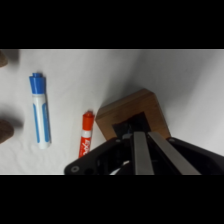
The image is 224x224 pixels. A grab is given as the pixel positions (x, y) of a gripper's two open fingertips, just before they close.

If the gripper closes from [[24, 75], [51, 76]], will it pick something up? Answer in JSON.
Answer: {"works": false, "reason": "off_balance"}

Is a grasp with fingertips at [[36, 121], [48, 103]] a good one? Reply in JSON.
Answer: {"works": false, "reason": "too_narrow"}

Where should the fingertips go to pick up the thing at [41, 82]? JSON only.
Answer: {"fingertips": [[30, 111], [54, 113]]}

